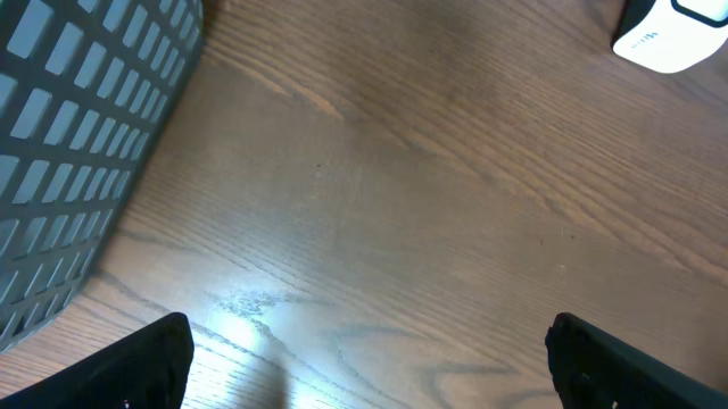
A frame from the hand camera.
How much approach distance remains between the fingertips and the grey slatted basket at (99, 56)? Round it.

Around 16 centimeters forward.

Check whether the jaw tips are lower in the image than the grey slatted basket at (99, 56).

Yes.

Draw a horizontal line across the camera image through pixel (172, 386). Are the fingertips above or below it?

The fingertips appear above pixel (172, 386) in the camera image.

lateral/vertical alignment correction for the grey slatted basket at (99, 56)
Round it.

That's 16 centimeters left and 6 centimeters up.

